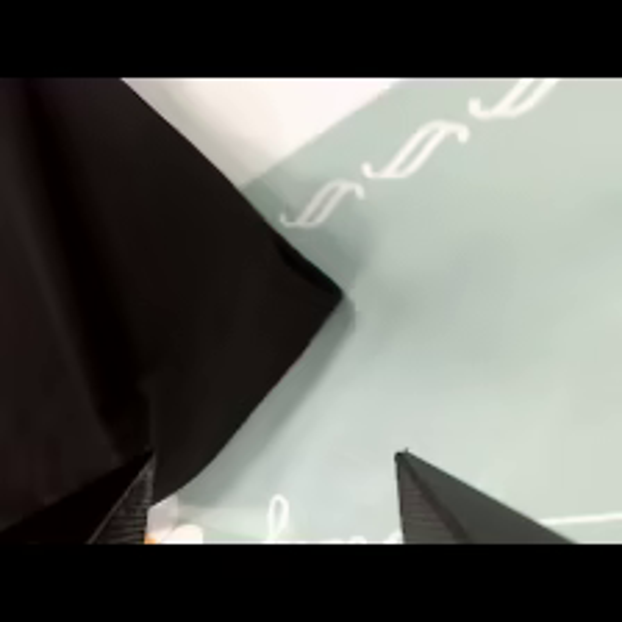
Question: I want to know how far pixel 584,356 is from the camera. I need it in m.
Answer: Close to 0.173 m.

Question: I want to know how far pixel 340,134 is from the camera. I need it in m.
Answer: Close to 0.193 m.

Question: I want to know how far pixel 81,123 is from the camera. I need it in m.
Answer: Close to 0.230 m.

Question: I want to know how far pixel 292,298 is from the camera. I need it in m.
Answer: Close to 0.223 m.

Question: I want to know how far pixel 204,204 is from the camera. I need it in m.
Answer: Close to 0.227 m.

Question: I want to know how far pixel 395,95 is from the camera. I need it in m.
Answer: Close to 0.178 m.

